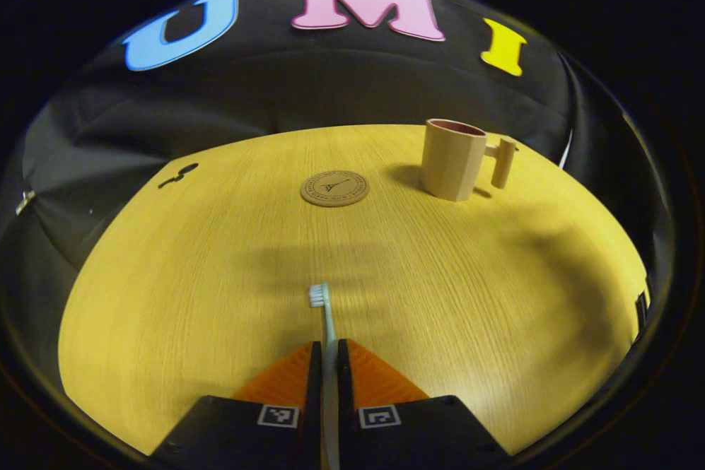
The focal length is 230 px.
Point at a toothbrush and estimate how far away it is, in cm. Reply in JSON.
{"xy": [329, 359], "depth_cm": 12.7}
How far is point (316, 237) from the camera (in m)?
0.23
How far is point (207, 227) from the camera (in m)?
0.26
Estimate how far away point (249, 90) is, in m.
0.38
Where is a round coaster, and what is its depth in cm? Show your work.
Location: (333, 187)
Edge pixels: (300, 191), (367, 186)
Size in the image = sqrt((367 - 300)^2 + (191 - 186)^2) = 67 px
Actual size: about 9.1 cm
Distance = focal length * actual size / size in the image = 230 * 9.1 / 67 = 31.2 cm
